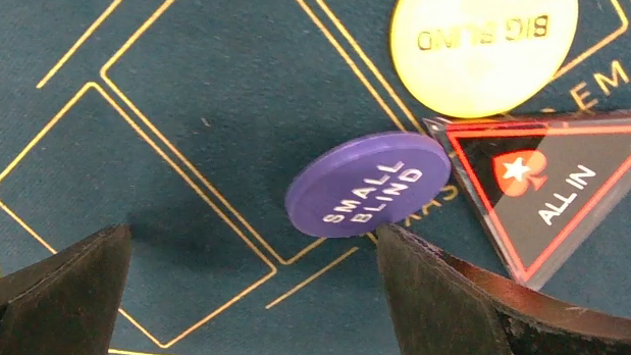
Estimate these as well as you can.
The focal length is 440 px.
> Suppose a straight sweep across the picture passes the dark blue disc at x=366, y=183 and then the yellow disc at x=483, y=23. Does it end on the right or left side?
right
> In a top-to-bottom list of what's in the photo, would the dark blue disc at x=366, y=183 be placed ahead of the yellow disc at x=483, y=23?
no
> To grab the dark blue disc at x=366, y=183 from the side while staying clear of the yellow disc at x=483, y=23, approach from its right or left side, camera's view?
left
